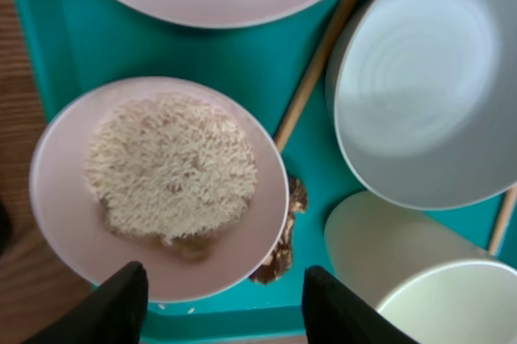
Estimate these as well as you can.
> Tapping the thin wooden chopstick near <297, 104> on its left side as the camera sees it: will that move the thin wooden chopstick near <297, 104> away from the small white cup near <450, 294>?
No.
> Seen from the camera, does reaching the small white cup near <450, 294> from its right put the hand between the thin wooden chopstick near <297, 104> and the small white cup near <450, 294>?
No.
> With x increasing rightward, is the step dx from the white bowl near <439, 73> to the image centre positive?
No.
